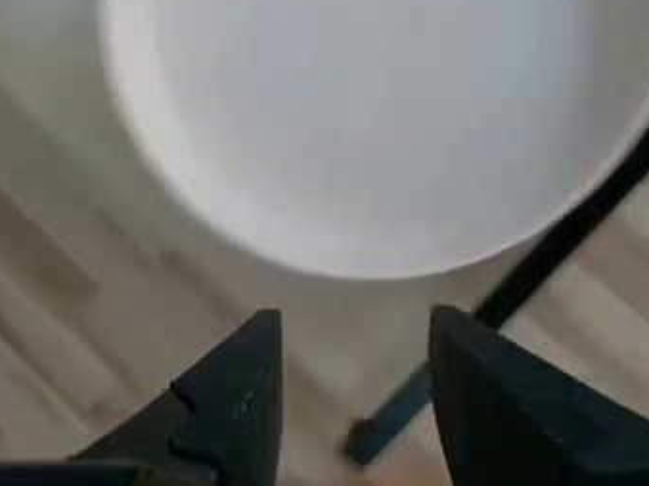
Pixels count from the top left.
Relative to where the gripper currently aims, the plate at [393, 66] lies 2.3 centimeters right and 3.2 centimeters up.
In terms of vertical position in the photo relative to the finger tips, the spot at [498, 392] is further down.
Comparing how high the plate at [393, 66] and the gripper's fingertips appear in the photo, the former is higher.
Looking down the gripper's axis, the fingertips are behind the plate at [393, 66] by 13.4 centimeters.
